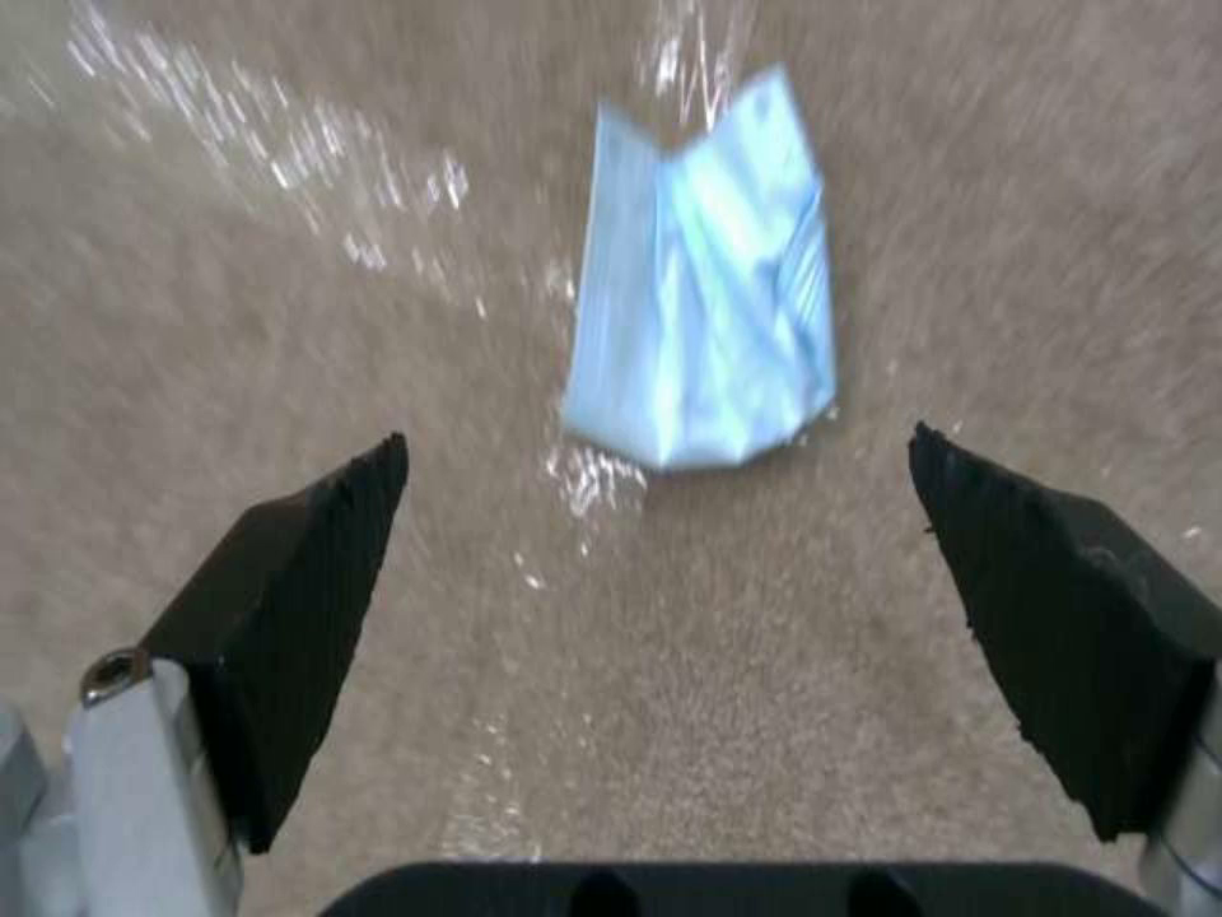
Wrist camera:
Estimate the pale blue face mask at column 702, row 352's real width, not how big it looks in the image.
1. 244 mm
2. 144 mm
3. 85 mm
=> 3
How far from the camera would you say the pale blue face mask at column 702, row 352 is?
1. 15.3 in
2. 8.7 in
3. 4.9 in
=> 2
